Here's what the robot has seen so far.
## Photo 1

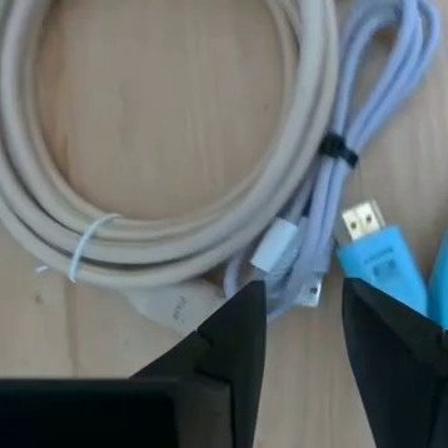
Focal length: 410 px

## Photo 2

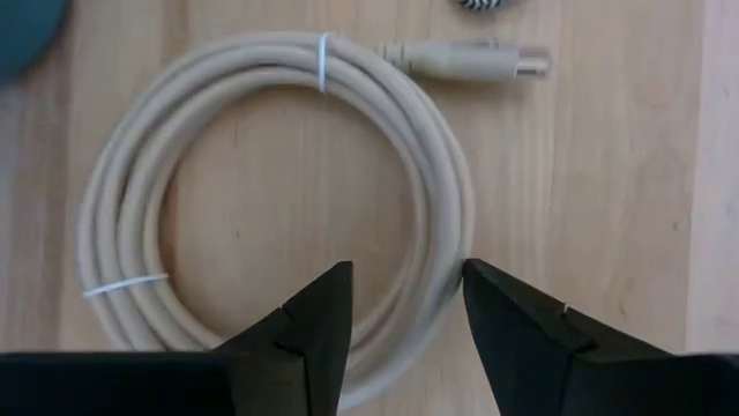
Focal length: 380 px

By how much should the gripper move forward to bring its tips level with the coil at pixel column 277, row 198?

36 millimetres

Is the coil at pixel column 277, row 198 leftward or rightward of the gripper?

left

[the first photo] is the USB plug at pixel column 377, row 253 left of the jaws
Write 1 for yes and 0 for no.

0

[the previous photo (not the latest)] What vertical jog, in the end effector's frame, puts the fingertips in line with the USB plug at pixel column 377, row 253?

up 7 millimetres

